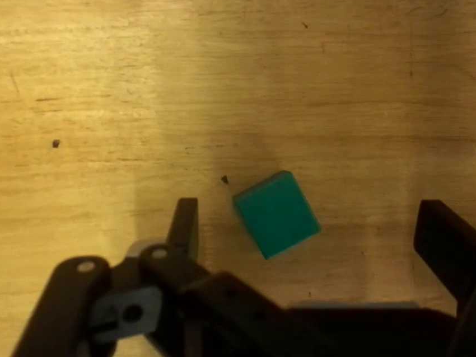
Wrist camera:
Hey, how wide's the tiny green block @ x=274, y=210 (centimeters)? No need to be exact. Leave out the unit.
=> 3
